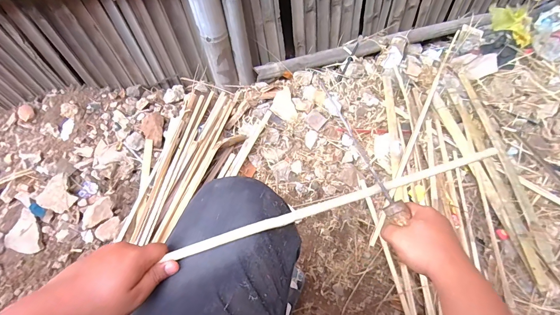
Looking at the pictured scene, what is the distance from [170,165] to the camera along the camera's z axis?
31.97 inches

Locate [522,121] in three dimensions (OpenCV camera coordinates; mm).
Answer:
(698, -103, 888)

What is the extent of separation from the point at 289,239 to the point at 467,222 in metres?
0.544

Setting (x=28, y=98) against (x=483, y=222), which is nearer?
(x=483, y=222)

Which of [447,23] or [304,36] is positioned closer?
[304,36]

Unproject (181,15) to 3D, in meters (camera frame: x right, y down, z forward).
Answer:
(-0.267, -0.386, 0.836)

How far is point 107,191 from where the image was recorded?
33.35 inches

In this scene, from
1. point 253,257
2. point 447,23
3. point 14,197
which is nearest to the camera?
point 253,257

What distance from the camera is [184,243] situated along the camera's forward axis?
15.22 inches

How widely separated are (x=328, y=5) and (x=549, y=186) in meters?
0.752

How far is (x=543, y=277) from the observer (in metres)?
0.677

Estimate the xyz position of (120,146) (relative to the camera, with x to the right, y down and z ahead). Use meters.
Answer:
(-0.455, -0.032, 0.878)

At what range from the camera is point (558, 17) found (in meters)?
1.058

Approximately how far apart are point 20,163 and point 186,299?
0.805 meters

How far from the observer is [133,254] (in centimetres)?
34.6

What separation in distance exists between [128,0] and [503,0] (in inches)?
48.39

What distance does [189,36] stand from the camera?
884 millimetres

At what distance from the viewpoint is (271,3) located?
0.842 m

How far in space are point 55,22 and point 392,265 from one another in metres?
1.025

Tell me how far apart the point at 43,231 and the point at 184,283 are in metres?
0.671

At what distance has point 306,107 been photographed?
0.915 meters

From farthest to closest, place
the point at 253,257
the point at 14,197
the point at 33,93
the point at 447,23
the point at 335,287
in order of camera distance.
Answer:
1. the point at 447,23
2. the point at 33,93
3. the point at 14,197
4. the point at 335,287
5. the point at 253,257

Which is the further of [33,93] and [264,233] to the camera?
[33,93]
